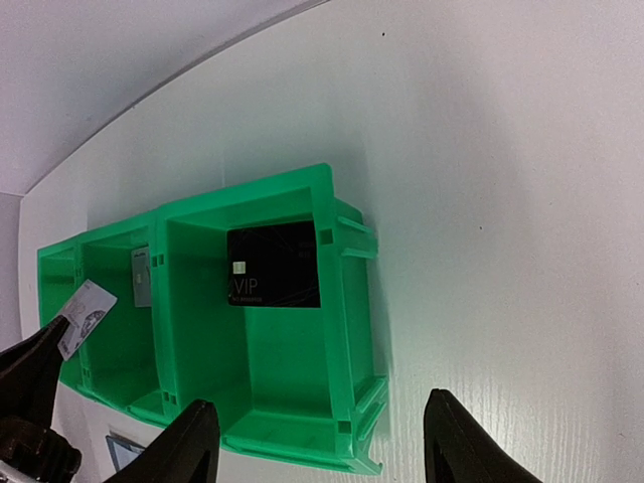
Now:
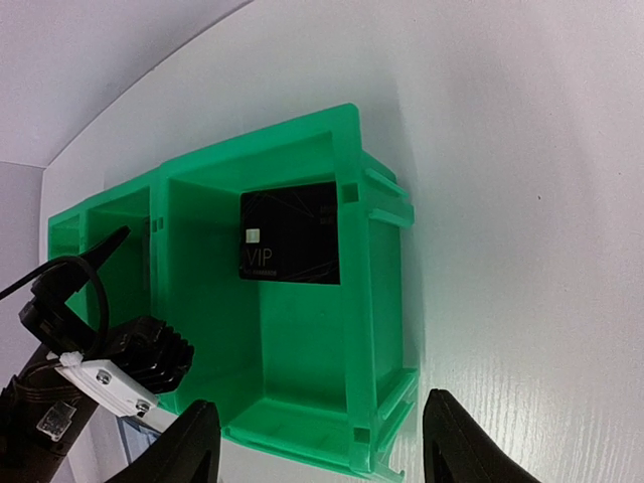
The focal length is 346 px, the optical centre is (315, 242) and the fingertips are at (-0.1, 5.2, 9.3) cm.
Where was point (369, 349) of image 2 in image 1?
[345, 358]
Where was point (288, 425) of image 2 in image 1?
[278, 430]
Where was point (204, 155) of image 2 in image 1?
[199, 201]
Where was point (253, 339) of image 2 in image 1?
[241, 358]
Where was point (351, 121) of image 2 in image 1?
[326, 178]
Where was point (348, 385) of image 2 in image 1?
[332, 387]
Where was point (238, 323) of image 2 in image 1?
[229, 344]
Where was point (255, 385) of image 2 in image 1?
[244, 399]
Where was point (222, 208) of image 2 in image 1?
[212, 244]
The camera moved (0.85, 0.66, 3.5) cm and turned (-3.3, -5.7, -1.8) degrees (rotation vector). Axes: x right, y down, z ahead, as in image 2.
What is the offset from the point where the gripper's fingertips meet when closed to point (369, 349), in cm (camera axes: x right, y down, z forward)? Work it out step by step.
Same point in image 1: (345, 358)
Lens distortion: small
Without the rotation = (345, 358) rotated by (3.3, 5.7, 1.8) degrees = (376, 339)
Shift in y = 339 - 349 = -10 px
Pixels from centre = 339 - 242 = 97 px
Depth = (focal length × move down - pixels from centre × move ahead) / shift = (346 × 0.66 - 97 × 3.5) / (-10) = (228.36 - 339.5) / (-10) = -111.14 / (-10) = 11.1 cm
Right of the camera = (x - centre x) × depth / focal length = (369 - 315) × 11.1 / 346 = 1.7 cm
Down from the camera = (y - centre y) × depth / focal length = (349 - 242) × 11.1 / 346 = 3.4 cm
From the fingertips = (right, down, depth) - fingertips = (1.7, 3.4, 11.1) - (-0.1, 5.2, 9.3) = (1.8, -1.8, 1.8) cm
Between the fingers? no
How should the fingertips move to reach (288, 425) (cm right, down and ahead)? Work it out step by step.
Same point in image 1: (278, 430)
Lens distortion: too large to triangulate
Estimated depth ≈ 19.3 cm
Right of the camera ≈ -1.6 cm
Down from the camera ≈ 11.3 cm
From the fingertips = (right, down, depth) - fingertips = (-1.6, 11.3, 19.3) - (-0.1, 5.2, 9.3) = (-1.5, 6.1, 10.0) cm
Between the fingers? no
